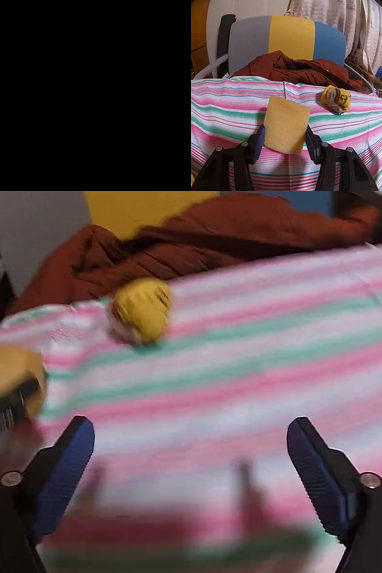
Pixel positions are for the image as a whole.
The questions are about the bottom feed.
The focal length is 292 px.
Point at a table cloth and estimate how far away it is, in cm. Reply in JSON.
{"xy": [333, 349], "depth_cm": 21.4}
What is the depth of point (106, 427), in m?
0.205
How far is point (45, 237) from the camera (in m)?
0.802
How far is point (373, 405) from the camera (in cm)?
16.8
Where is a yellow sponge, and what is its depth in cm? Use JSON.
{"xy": [14, 368], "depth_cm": 22.6}
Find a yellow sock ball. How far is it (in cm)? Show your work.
Location: (143, 312)
Opposite edges: (140, 278), (140, 345)
Size in the image = 345 - 278 = 67 px
Physical size: about 6.0 cm
Depth = focal length * physical size / size in the image = 292 * 6.0 / 67 = 26.1 cm
